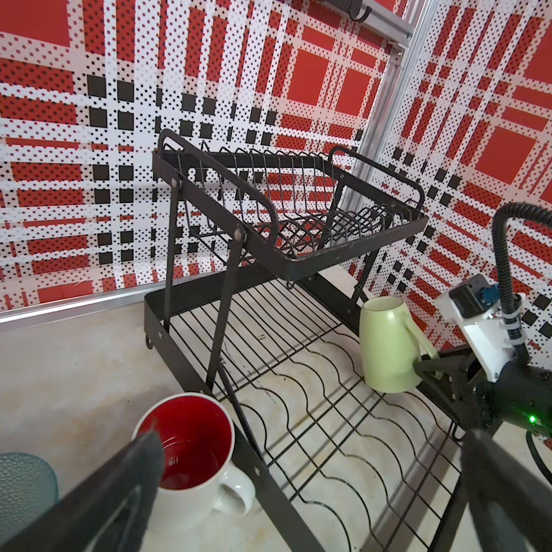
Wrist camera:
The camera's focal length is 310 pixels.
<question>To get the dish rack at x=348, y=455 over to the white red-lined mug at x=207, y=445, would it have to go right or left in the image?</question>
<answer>left</answer>
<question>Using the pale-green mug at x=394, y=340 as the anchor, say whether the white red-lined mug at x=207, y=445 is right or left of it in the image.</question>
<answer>left</answer>
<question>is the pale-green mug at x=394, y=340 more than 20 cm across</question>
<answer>no</answer>
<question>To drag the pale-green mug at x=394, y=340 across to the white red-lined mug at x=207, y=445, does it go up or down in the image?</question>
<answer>down</answer>
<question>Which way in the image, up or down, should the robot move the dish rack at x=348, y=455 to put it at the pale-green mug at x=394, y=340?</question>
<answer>up</answer>
